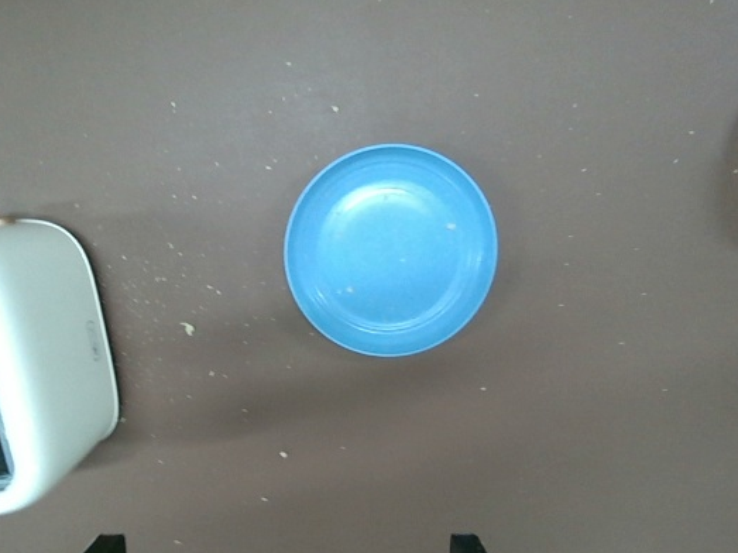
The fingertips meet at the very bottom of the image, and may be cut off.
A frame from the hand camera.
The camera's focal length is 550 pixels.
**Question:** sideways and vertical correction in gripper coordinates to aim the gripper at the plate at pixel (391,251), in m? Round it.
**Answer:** 0.07 m right, 0.11 m up

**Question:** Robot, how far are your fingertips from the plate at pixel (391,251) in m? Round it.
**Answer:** 0.40 m

